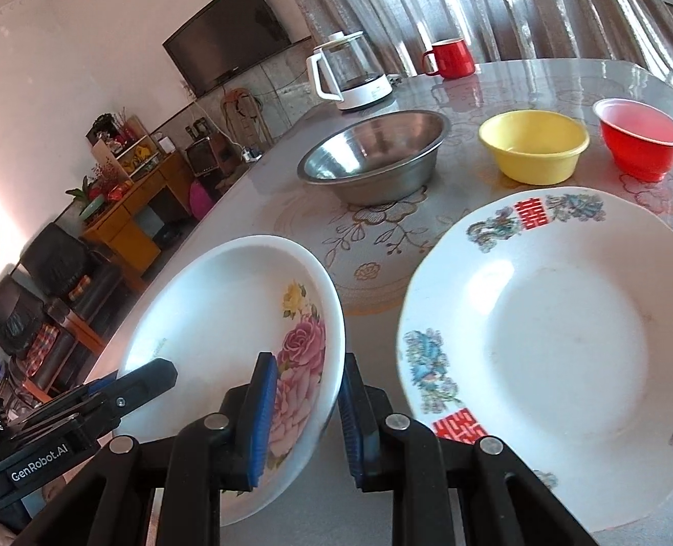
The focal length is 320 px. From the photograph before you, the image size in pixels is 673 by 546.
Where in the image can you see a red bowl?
(641, 136)

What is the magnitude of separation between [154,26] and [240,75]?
977 millimetres

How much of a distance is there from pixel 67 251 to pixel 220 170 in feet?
5.035

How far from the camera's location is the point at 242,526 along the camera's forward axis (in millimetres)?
134

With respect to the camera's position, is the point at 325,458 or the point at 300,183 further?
the point at 300,183

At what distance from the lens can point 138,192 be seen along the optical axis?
2.300 metres

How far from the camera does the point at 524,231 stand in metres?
0.173

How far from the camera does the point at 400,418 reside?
0.258ft

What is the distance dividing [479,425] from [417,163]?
222 millimetres

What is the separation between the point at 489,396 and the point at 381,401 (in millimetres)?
75

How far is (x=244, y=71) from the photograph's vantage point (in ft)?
6.076

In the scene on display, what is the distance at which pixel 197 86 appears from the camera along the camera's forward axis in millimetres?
1997

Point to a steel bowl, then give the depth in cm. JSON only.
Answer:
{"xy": [373, 156], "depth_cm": 35.7}

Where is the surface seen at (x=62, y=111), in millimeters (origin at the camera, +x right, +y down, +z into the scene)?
(-2594, -1619, 1856)

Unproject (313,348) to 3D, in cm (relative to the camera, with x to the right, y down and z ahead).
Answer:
(-0.9, 3.1, 12.7)

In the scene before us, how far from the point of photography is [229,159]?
2.355 meters

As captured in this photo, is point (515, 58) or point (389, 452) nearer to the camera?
point (389, 452)

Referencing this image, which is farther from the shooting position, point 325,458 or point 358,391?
point 325,458

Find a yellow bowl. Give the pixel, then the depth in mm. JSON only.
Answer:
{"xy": [534, 145], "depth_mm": 268}

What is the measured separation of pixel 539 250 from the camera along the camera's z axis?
16.7cm
